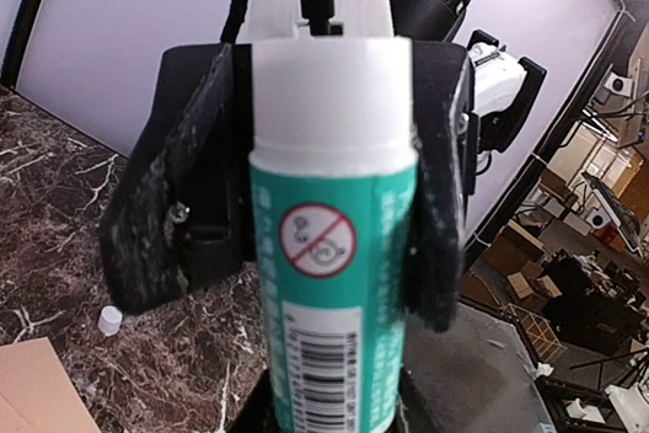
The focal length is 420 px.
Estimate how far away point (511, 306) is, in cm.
297.8
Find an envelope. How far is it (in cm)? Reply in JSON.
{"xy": [20, 397], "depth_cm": 25.8}
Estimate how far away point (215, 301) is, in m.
0.519
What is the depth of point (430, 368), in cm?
61.3
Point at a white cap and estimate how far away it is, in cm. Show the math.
Pixel: (331, 95)
Edges: (253, 106), (411, 106)
Apparent size = 411 - 253 = 158 px
True size ≈ 2.0 cm
Distance from the camera = focal length * true size / apparent size = 420 * 2.0 / 158 = 5.3 cm
